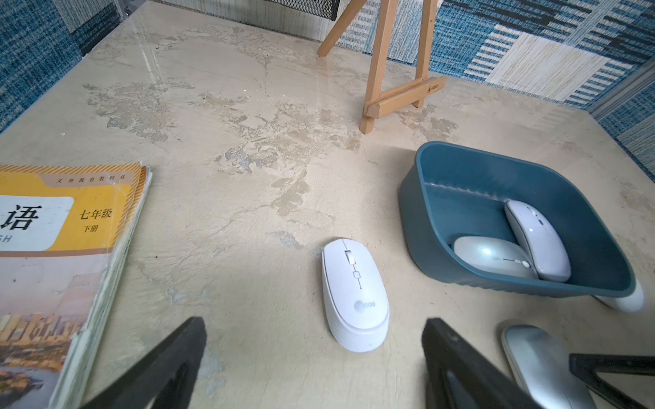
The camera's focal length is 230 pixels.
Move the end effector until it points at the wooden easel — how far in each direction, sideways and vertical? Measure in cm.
right by 9.7, up by 5.5
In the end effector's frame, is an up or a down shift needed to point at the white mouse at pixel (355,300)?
down
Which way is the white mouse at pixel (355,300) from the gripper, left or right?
right
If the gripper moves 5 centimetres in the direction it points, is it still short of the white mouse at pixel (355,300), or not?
yes
